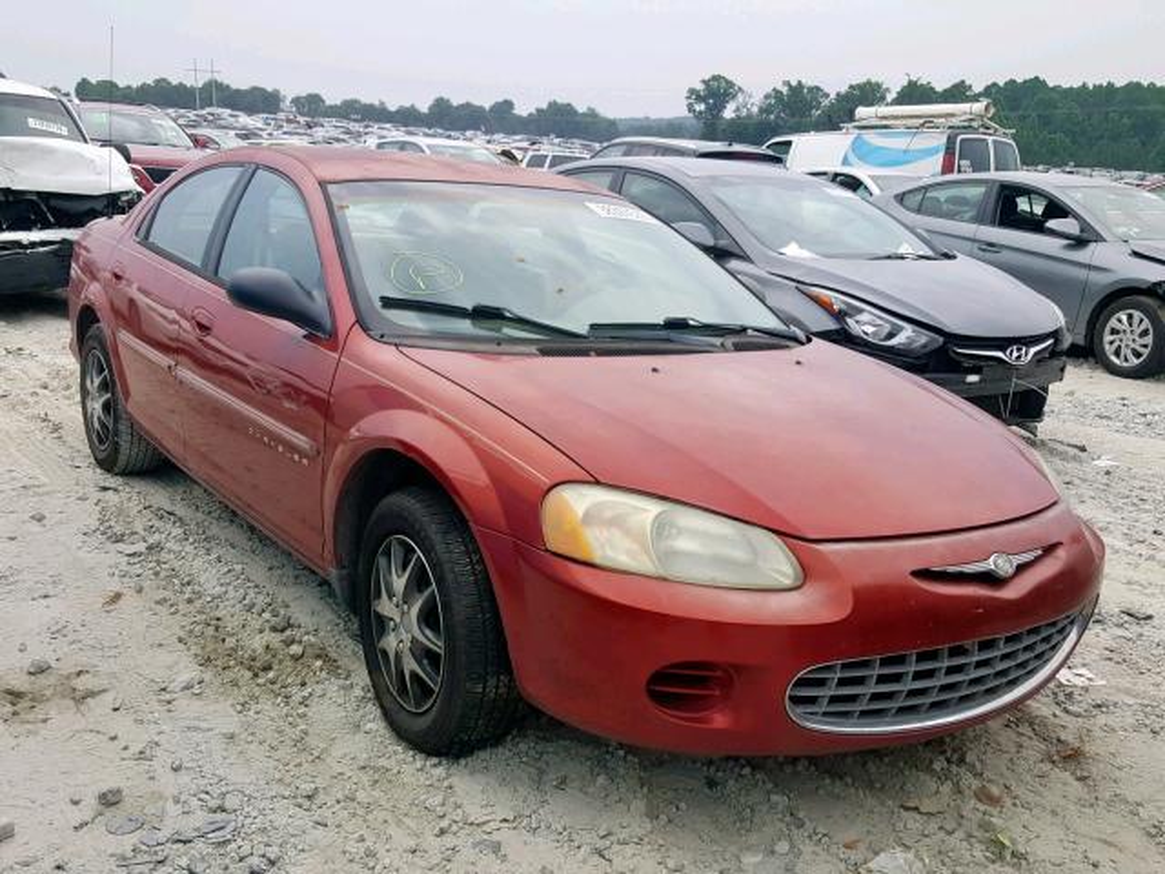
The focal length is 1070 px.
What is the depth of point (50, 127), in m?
9.695
